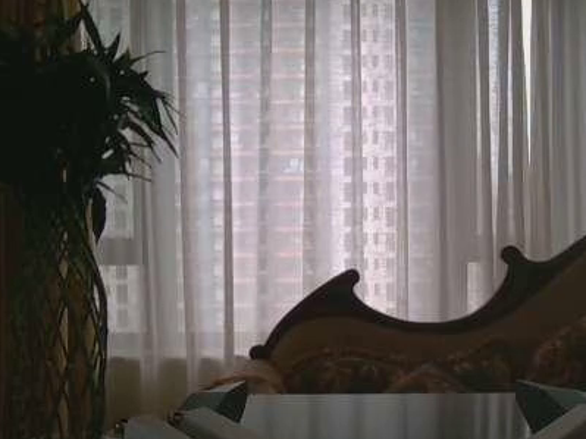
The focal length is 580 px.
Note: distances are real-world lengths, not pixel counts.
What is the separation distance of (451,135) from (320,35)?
0.712m

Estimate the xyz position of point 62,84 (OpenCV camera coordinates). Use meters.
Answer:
(-0.661, -0.387, 1.777)

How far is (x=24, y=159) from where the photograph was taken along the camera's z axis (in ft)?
6.047

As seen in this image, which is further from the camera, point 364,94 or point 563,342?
point 364,94

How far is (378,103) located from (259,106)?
1.688 ft

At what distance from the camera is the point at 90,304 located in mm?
1880

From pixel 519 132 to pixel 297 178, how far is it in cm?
99.3

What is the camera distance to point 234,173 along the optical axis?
8.419 feet

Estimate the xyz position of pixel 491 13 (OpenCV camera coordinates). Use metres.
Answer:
(0.870, -0.901, 2.519)

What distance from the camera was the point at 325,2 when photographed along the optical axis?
2563 millimetres

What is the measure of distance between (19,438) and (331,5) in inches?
80.46

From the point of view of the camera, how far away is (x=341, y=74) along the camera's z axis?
2.546 meters

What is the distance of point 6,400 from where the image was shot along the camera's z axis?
2406 mm

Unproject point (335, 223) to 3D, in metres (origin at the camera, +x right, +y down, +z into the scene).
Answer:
(0.188, 0.021, 2.522)

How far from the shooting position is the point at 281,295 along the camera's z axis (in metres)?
2.528

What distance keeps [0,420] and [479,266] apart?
210.2 cm

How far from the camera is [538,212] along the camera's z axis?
246.2cm

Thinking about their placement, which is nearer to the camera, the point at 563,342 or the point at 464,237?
the point at 563,342

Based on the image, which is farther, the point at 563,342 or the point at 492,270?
the point at 492,270

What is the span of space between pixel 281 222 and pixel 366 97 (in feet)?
2.151

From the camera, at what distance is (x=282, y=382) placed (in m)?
1.679
